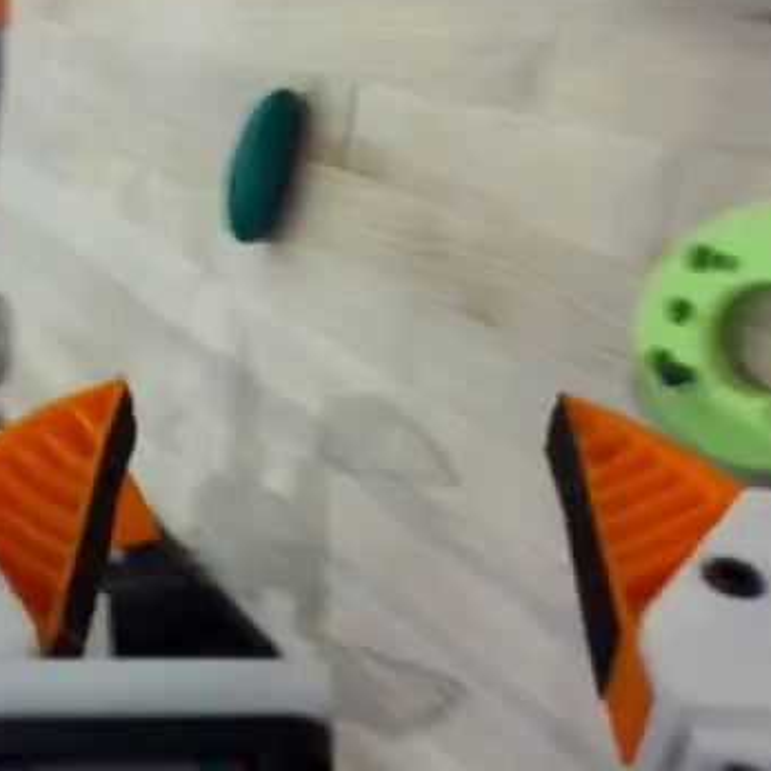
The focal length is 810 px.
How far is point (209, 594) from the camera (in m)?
0.553
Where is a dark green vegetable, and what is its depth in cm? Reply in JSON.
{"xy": [269, 145], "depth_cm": 45.8}
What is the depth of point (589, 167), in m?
0.328
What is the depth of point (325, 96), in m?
0.455
